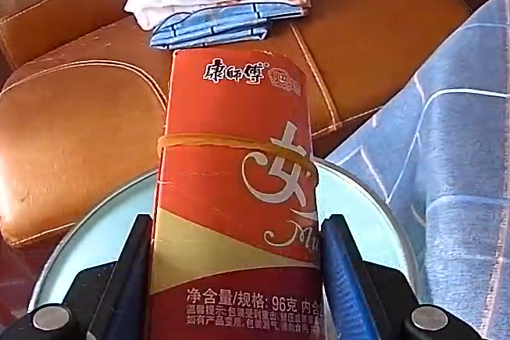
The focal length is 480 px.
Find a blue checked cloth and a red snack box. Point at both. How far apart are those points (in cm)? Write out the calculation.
Blue checked cloth: pixel (230, 23), depth ≈ 88.7 cm
Red snack box: pixel (235, 302), depth ≈ 9.9 cm
Offset in the image plane ≈ 20.0 cm
Depth offset = 88.7 - 9.9 = 78.8 cm
Total distance = √(offset in the image plane² + depth offset²) = √(20.0² + 78.8²) = 81.3 cm
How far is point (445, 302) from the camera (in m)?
0.202
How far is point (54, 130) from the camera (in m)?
0.836
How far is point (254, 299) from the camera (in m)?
0.100
